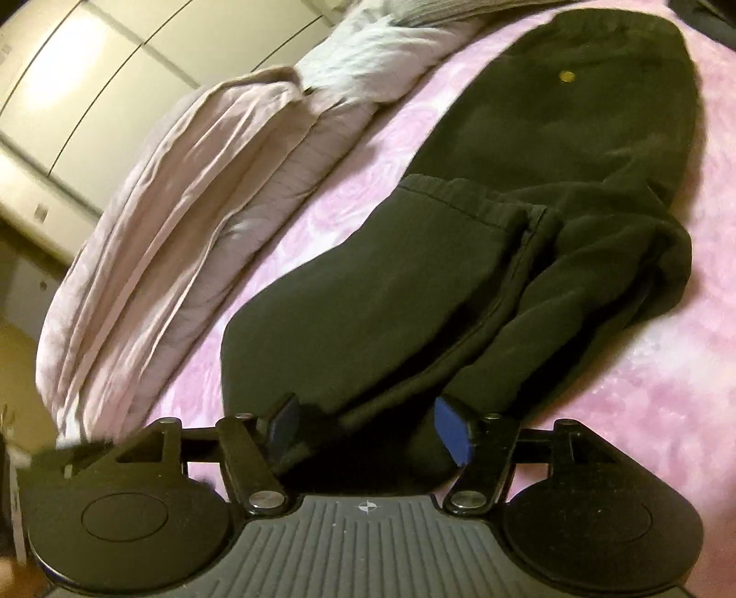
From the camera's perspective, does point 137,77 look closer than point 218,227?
No

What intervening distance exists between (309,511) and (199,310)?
1.489 feet

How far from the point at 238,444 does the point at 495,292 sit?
0.389ft

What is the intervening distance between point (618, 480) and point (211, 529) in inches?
3.12

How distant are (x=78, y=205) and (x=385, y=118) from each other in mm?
2053

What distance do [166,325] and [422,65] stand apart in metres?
0.544

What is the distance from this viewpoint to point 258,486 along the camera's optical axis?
60 mm

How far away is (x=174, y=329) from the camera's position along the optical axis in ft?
1.443

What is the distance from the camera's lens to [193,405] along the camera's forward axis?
0.434 metres

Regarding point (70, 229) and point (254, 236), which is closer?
point (254, 236)

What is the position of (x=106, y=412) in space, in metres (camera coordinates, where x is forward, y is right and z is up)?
(0.421, -0.395, -0.140)

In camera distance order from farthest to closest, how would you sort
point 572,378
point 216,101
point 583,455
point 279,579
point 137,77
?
point 137,77
point 216,101
point 572,378
point 583,455
point 279,579

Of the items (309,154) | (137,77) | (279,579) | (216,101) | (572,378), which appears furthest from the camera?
(137,77)

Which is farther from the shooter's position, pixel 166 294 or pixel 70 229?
pixel 70 229

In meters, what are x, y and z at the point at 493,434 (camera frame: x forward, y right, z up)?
(0.083, 0.036, -0.029)

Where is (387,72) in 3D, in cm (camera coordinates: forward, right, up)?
(39.8, 4.2, 36.0)

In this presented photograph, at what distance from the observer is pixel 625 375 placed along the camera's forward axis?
0.127 metres

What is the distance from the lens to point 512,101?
23.6 cm

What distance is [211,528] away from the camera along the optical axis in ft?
0.152

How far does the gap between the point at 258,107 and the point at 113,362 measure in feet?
1.369

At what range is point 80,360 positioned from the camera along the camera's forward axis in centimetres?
41.9

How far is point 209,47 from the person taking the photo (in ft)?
4.294

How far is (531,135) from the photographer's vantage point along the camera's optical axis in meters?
0.218
